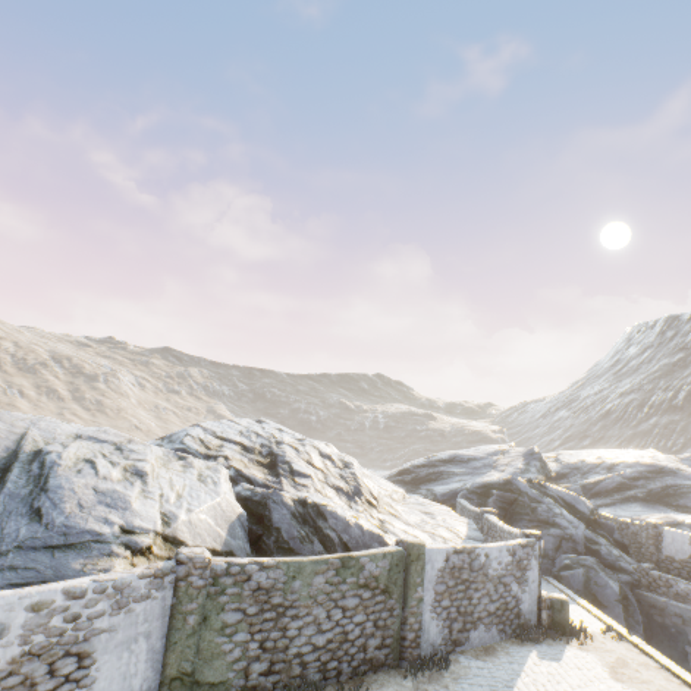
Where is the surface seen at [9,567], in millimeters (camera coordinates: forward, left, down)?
(9379, 6552, 4384)

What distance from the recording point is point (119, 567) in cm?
1005

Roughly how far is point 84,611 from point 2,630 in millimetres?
1244

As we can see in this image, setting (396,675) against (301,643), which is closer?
(301,643)

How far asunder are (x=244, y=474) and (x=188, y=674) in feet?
29.4

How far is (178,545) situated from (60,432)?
255 inches

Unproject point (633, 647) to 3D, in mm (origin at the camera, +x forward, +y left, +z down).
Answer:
(15186, -9559, 10115)

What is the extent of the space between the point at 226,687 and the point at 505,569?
31.2 ft

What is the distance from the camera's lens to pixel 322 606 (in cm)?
1171

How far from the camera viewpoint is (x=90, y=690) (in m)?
8.73

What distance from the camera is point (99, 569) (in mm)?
9739

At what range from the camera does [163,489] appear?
13.1 meters

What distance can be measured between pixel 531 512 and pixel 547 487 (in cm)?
237

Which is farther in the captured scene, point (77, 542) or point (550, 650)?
point (550, 650)

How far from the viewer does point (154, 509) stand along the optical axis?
11875 mm

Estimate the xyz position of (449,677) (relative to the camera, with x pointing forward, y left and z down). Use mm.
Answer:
(12332, -2786, 8887)

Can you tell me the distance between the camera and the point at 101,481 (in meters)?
12.2

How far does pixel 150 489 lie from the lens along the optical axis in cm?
1284

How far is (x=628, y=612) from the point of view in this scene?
21.5 m

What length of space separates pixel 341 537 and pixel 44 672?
27.6 ft

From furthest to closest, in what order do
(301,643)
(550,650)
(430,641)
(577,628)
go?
(577,628) > (550,650) > (430,641) > (301,643)

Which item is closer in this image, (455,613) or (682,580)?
(455,613)

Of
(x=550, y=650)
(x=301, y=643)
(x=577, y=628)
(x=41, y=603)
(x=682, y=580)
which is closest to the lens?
(x=41, y=603)
